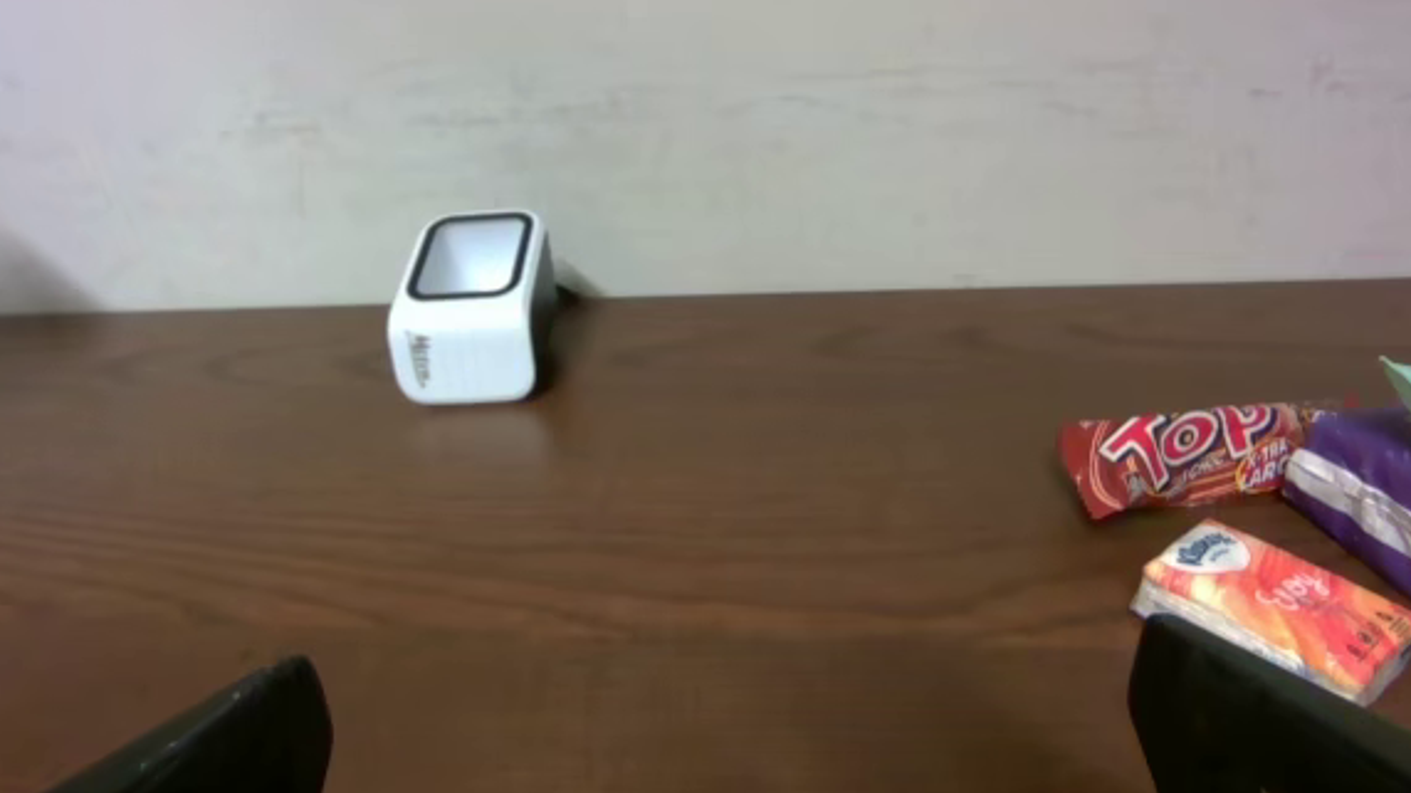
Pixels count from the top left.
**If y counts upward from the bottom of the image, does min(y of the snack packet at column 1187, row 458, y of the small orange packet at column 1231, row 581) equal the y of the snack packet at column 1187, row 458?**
No

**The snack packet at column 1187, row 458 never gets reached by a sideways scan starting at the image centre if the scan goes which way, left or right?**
Left

